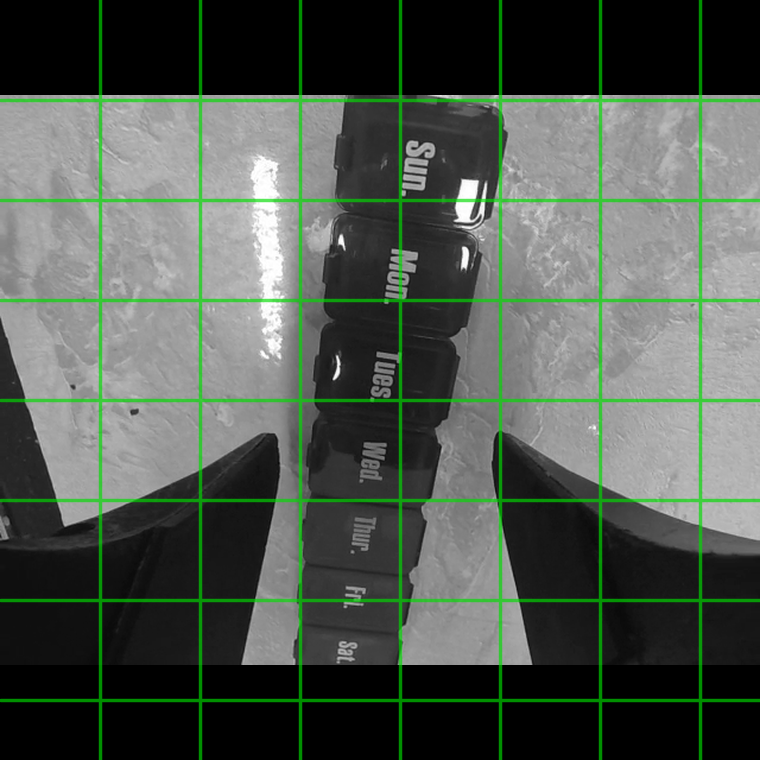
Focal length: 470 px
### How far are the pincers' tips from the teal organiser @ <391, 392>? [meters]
Close to 0.022m.

